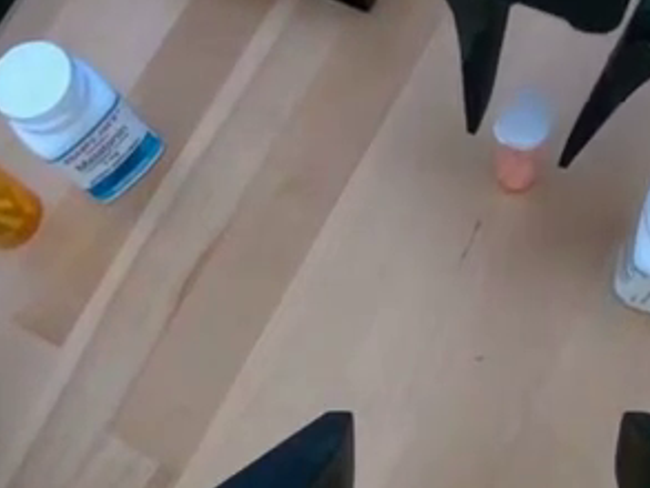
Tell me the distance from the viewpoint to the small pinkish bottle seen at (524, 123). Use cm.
32.4 cm
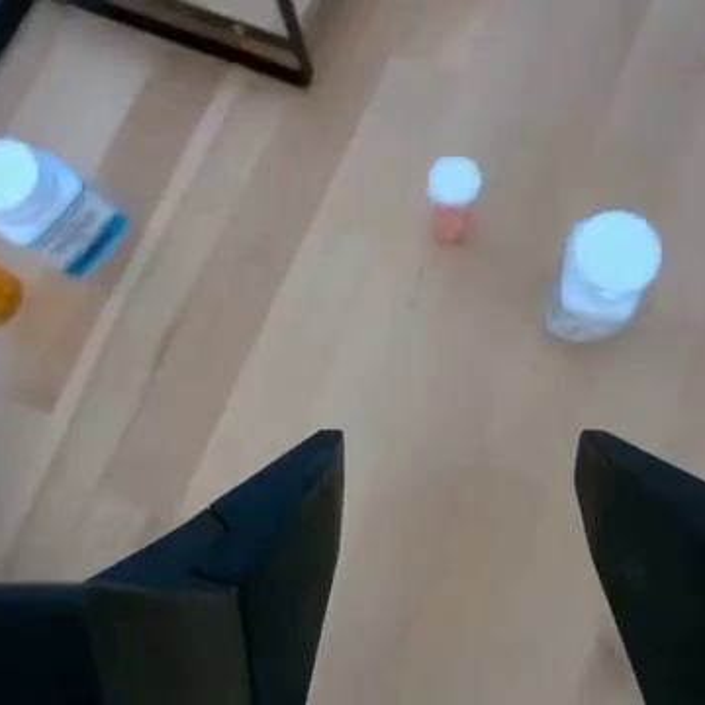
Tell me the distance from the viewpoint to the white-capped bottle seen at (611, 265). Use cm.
28.4 cm
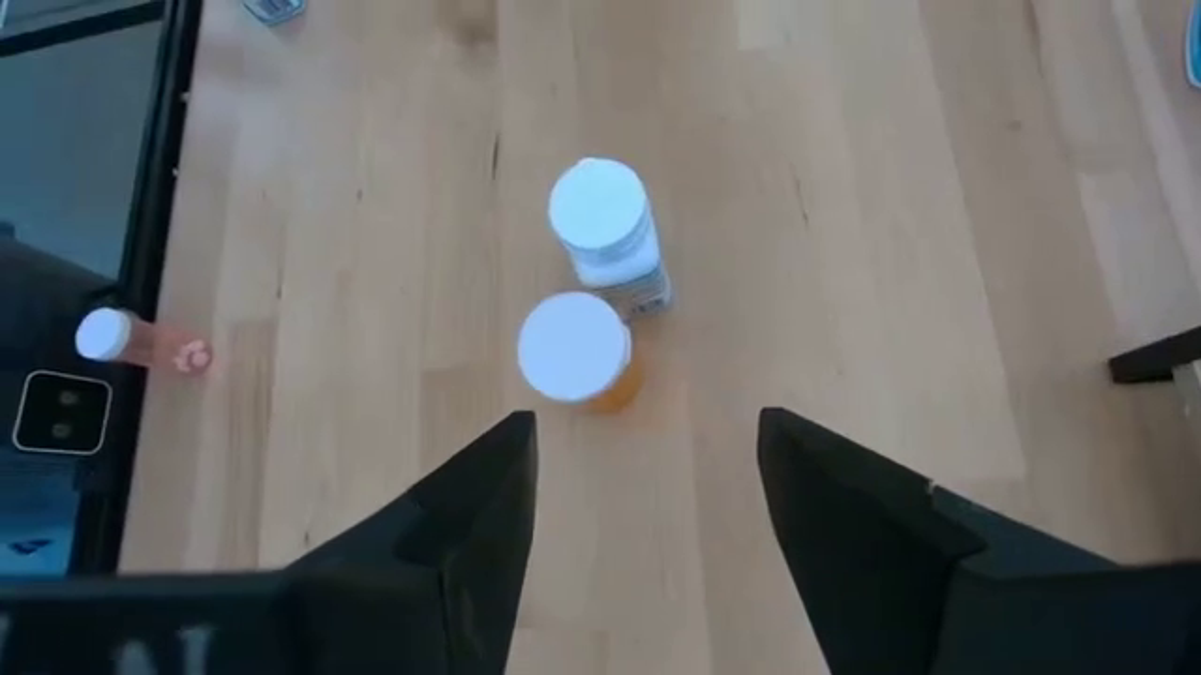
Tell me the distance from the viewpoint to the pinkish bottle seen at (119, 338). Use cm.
31.0 cm
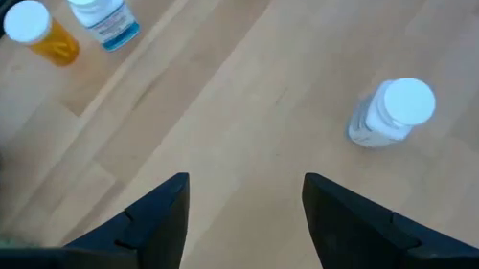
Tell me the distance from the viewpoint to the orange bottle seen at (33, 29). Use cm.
29.7 cm
